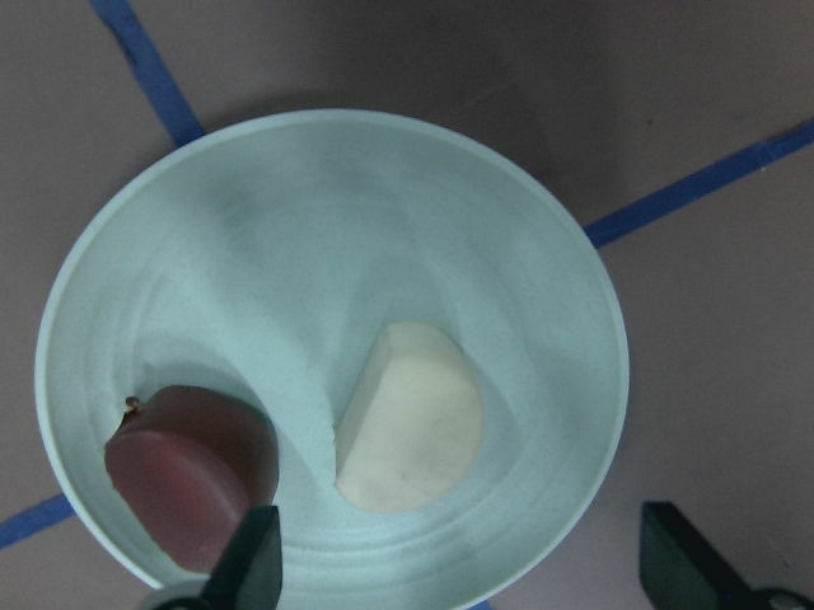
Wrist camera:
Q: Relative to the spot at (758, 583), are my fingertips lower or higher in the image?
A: higher
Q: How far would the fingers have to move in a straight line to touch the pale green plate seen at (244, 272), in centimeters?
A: 10.8 cm
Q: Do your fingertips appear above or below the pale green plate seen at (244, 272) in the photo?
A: below
